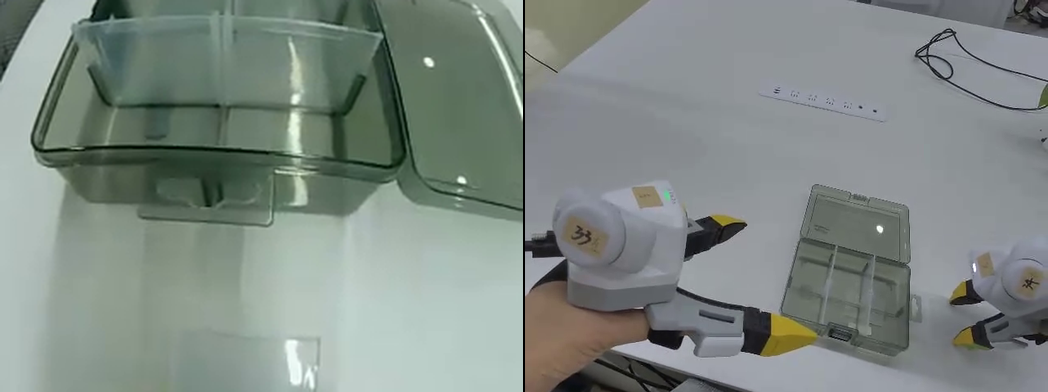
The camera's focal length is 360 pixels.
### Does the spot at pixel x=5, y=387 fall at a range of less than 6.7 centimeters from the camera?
no

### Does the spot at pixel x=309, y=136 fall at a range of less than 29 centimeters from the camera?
yes

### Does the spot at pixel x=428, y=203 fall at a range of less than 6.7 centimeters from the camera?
no

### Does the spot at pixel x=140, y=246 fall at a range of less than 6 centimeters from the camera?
no

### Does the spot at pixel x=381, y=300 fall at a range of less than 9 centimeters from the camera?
no

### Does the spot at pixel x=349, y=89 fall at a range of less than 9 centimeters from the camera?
no

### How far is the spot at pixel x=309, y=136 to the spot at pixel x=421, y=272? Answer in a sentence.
The actual distance between the spot at pixel x=309, y=136 and the spot at pixel x=421, y=272 is close to 7.4 centimeters.

